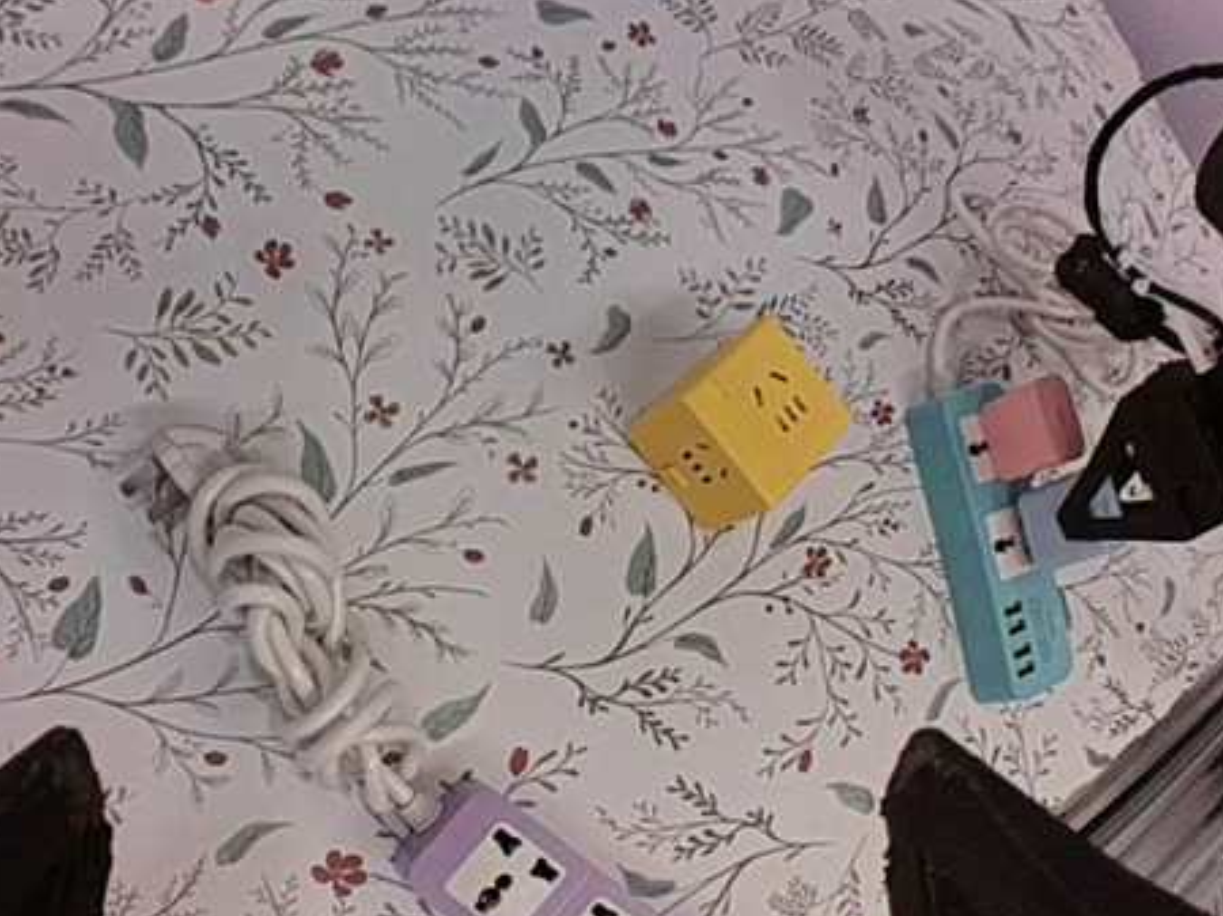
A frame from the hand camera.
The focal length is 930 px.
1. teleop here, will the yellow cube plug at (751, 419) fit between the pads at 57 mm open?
nope
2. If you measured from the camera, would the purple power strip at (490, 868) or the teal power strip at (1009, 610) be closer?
Looks like the purple power strip.
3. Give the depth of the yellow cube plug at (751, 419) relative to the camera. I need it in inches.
The yellow cube plug at (751, 419) sits about 13.7 in away.
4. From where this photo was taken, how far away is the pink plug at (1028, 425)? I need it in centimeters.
Around 38.4 cm.
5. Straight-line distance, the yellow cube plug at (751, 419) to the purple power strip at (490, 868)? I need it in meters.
I'd say 0.195 m.
